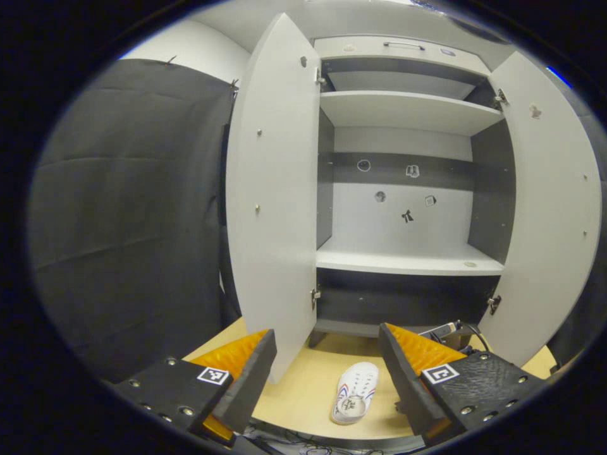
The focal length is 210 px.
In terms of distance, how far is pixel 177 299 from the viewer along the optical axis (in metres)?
0.817

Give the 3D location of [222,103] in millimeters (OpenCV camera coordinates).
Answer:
(-505, -826, 912)

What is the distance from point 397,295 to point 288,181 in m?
0.534

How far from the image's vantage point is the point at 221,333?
59.0 centimetres

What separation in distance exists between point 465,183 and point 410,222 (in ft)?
0.866

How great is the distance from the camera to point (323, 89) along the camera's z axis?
0.420 m

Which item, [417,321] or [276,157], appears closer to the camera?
[276,157]

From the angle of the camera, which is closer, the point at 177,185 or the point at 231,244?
the point at 231,244

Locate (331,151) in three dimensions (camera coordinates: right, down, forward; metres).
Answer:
(0.084, -0.275, 0.595)

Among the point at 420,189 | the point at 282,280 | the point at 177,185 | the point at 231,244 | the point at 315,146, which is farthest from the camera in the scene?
the point at 177,185

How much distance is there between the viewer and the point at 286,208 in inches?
11.96

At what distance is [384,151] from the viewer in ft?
1.887

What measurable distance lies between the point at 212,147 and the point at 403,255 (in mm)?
974

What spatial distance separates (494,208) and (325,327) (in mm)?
588

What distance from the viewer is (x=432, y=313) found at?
0.440m

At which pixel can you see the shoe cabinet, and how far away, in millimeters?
(409, 189), 579 millimeters

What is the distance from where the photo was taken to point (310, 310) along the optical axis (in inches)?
17.32

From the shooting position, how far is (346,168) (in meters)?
0.627
